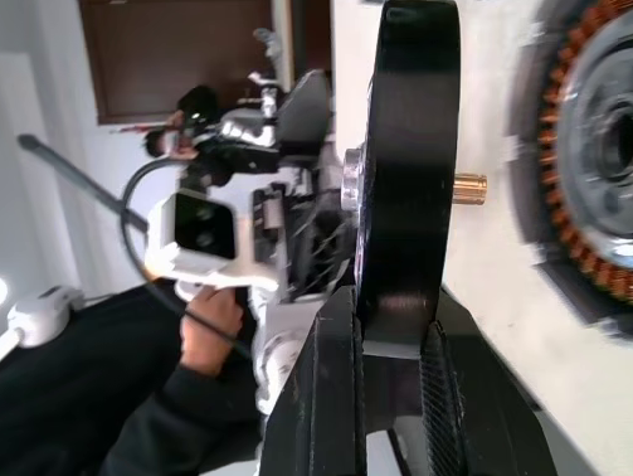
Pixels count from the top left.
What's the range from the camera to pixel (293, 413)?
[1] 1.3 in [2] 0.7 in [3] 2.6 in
[3] 2.6 in
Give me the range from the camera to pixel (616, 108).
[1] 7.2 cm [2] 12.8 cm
[2] 12.8 cm
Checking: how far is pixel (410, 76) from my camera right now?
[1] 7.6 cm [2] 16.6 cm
[1] 7.6 cm
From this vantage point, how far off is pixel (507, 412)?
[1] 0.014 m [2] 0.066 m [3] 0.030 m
[2] 0.066 m
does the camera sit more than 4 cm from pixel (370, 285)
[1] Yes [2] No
[1] Yes
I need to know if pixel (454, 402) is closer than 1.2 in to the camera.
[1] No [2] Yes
[1] No
